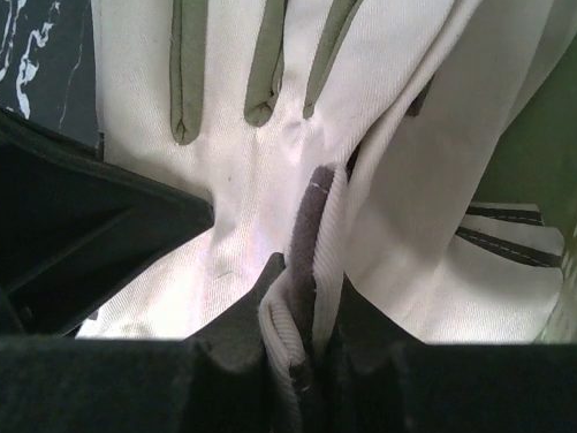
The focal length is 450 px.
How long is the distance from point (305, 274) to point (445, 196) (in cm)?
9.7

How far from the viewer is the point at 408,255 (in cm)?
17.7

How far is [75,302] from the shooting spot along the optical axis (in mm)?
151

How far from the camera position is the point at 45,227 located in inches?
5.55

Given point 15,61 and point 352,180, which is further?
point 15,61

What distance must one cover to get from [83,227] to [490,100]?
151 millimetres

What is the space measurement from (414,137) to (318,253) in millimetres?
94

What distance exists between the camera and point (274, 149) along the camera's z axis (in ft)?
0.501

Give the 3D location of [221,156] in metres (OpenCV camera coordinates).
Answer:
(-0.024, -0.022, 0.163)

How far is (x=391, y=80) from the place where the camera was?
0.377ft

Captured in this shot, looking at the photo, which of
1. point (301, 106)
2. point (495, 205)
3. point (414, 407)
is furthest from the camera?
point (495, 205)

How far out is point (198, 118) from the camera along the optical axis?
160 millimetres

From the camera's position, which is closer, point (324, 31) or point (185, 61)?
point (324, 31)

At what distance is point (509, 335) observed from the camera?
16.7 centimetres

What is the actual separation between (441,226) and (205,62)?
10.7 centimetres

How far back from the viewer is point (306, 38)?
133mm

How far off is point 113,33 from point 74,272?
0.256ft

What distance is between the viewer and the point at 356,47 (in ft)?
0.394

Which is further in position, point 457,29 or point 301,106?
point 301,106

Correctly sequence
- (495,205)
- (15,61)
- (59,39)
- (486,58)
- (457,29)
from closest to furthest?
(457,29), (486,58), (495,205), (59,39), (15,61)

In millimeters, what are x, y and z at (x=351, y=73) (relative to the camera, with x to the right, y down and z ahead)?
(17, -39, 122)

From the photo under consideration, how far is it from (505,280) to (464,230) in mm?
25

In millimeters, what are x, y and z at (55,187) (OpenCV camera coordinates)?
(-69, -9, 137)
